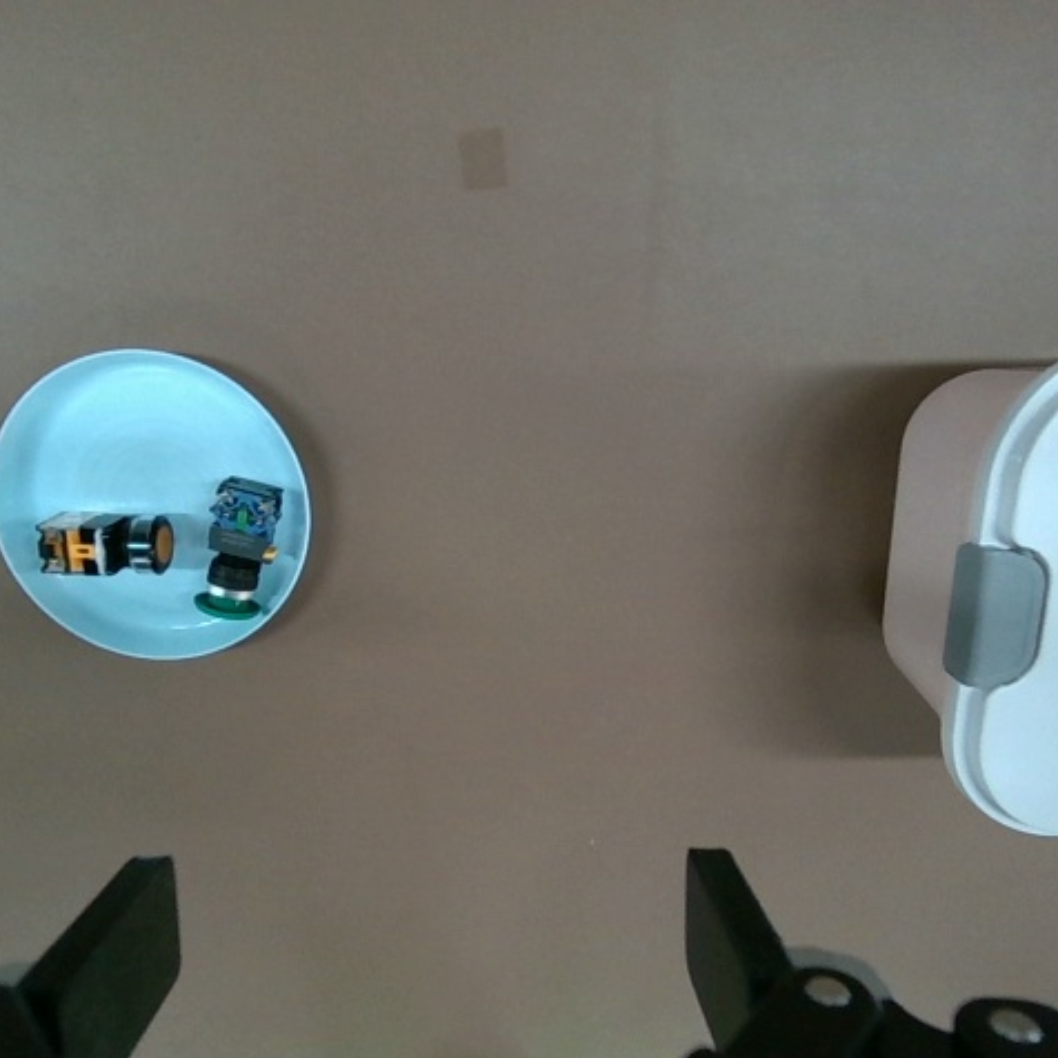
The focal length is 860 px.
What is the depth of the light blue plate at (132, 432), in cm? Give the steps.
Actual size ≈ 18.6 cm
Opposite edges: (0, 430), (296, 579)
Apparent size = √((296 - 0)² + (579 - 430)²) = 331 px
Distance = focal length · actual size / apparent size = 860 · 18.6 / 331 = 48.3 cm
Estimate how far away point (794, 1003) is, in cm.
10.2
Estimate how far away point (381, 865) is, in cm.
58.6
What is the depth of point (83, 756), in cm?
56.1
